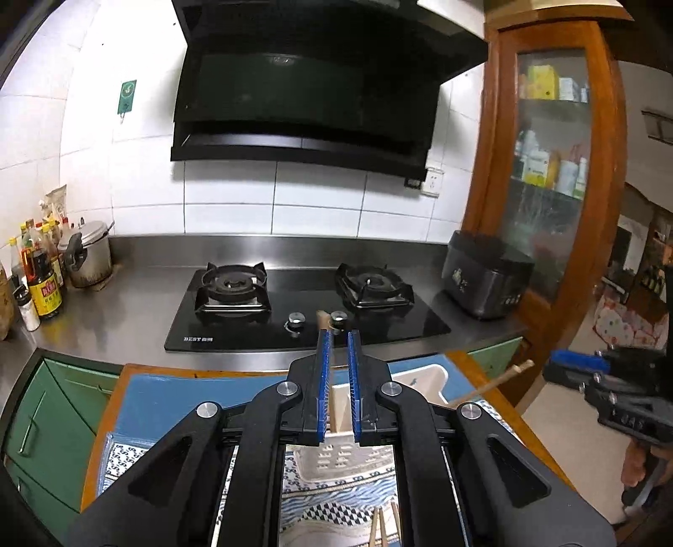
Operator: Tell me the distance from the viewpoint to the surface at (340, 269).
Robot: roughly 86.9 cm
Operator: I'd like to know the distance between the surface at (311, 91) and the surface at (231, 426).
Robot: roughly 84.3 cm
Operator: Guess how far the surface at (508, 293) is from the lens.
Robot: roughly 69.9 cm
Operator: Find the real distance, not the image one, between the surface at (460, 174) and the surface at (472, 297).
Robot: roughly 58.8 cm
Operator: Say whether the surface at (311, 91) is located less than 27 cm from the camera that shot this. (Y/N)
Robot: N
Operator: What's the camera depth reading for the surface at (231, 426)?
Robot: roughly 6.5 cm
Operator: Is it more than 56 cm from the camera to the surface at (460, 174)? (Y/N)
Robot: Y
Operator: what depth is the surface at (472, 297) at
Robot: roughly 75.6 cm
